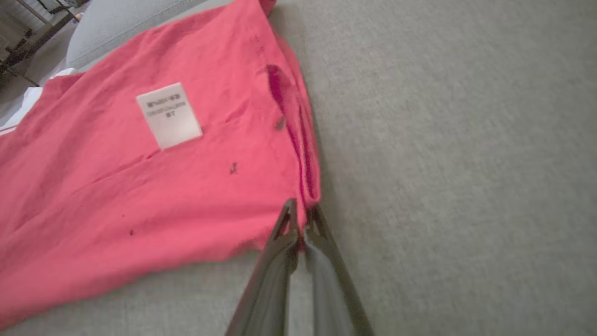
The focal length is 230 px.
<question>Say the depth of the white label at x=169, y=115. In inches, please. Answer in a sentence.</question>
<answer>The estimated depth of the white label at x=169, y=115 from the camera is 5.4 in.</answer>
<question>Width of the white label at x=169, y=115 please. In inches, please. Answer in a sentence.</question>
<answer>Measured across, the white label at x=169, y=115 comes to 1.1 in.</answer>
